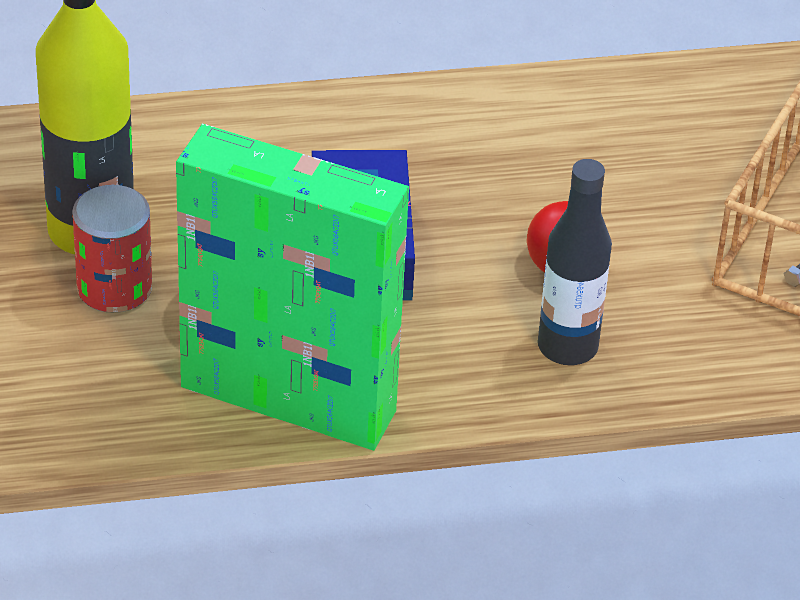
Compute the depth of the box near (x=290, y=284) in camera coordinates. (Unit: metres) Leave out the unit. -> 2.56
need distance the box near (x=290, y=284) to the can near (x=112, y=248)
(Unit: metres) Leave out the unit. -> 0.24
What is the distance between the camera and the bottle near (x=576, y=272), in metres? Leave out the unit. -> 2.67
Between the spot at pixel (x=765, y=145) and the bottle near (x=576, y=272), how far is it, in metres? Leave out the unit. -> 0.28
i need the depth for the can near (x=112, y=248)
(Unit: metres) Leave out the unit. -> 2.72
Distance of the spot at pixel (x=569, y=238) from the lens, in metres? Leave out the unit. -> 2.66
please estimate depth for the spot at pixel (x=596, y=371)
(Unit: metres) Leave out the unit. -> 2.76
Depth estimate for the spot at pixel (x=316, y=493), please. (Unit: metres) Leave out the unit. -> 3.83
